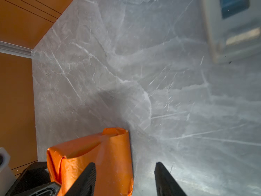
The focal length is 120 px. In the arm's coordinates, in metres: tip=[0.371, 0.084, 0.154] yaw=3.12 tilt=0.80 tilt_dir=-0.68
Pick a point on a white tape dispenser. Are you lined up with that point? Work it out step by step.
White tape dispenser: pixel (236, 30)
Where the gripper would land, going straight down: (174, 131)
Gap right in the image ≈ 0.074 m
Gap up in the image ≈ 0.124 m
Image right, in the arm's axes = (cos(yaw), sin(yaw)) = (cos(3.12), sin(3.12)) = (-1.000, 0.022)
Image up, in the arm's axes = (-sin(yaw), cos(yaw)) = (-0.022, -1.000)
Move = gap right × image right + gap up × image up = 0.074 × (-1.000, 0.022) + 0.124 × (-0.022, -1.000) = (-0.077, -0.122) m
Goal = tip + move = (0.371, 0.084) + (-0.077, -0.122) = (0.294, -0.038) m
Distance to move = √((-0.077)² + (-0.122)²) = 0.144 m
Lined up (within 0.02 m)? 0.144 ≥ 0.02, so no
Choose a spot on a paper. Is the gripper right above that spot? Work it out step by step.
Paper: pixel (106, 154)
Where the gripper would land, going straight down: (174, 131)
Gap right in the image ≈ -0.098 m
Gap up in the image ≈ -0.040 m
Image right, in the arm's axes = (cos(yaw), sin(yaw)) = (cos(3.12), sin(3.12)) = (-1.000, 0.022)
Image up, in the arm's axes = (-sin(yaw), cos(yaw)) = (-0.022, -1.000)
Move = gap right × image right + gap up × image up = -0.098 × (-1.000, 0.022) + (-0.040) × (-0.022, -1.000) = (0.099, 0.038) m
Goal = tip + move = (0.371, 0.084) + (0.099, 0.038) = (0.470, 0.122) m
Distance to move = √(0.099² + 0.038²) = 0.106 m
Lined up (within 0.02 m)? 0.106 ≥ 0.02, so no
